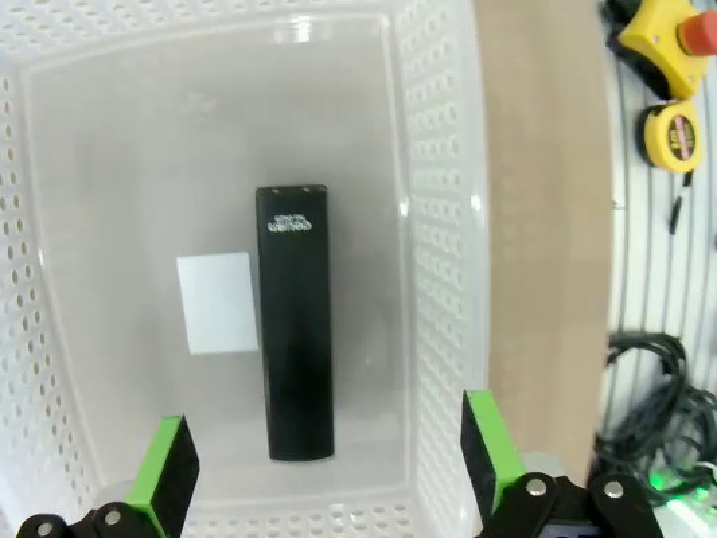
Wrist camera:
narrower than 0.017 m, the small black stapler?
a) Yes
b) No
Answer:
b
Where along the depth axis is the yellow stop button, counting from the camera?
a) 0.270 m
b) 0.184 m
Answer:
a
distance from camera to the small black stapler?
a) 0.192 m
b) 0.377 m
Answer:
a
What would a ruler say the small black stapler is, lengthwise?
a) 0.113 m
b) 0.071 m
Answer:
a
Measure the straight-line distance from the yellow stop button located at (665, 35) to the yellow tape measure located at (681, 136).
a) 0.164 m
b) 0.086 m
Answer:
b
